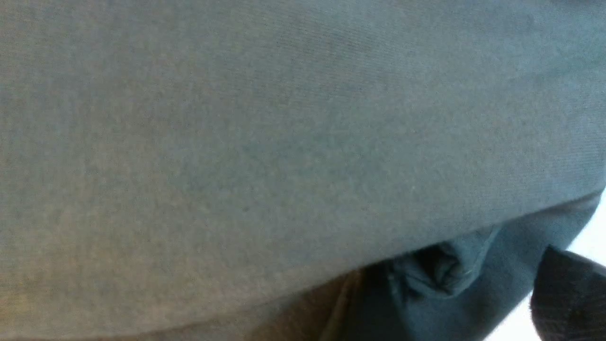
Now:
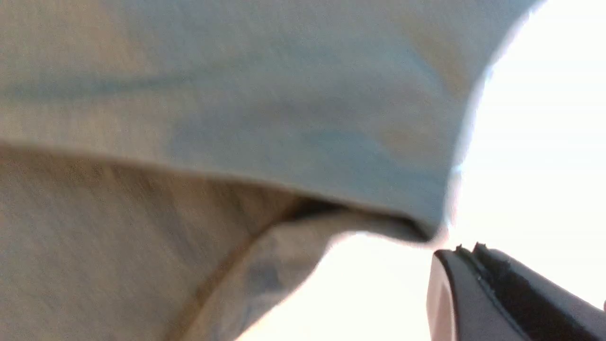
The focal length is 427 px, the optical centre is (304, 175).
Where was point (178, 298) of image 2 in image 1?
out of view
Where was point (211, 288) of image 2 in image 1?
out of view
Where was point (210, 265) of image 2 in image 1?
out of view
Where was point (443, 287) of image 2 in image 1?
on the gripper
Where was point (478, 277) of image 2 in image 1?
on the gripper
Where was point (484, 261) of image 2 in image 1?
on the gripper
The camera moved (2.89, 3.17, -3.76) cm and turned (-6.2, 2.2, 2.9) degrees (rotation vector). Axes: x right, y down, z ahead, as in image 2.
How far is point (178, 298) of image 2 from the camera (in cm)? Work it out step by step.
Match in image 1: out of view, so can't triangulate
Estimated depth ≈ 14.5 cm
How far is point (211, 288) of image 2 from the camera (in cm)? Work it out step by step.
Match in image 1: out of view, so can't triangulate
Estimated depth ≈ 15.0 cm
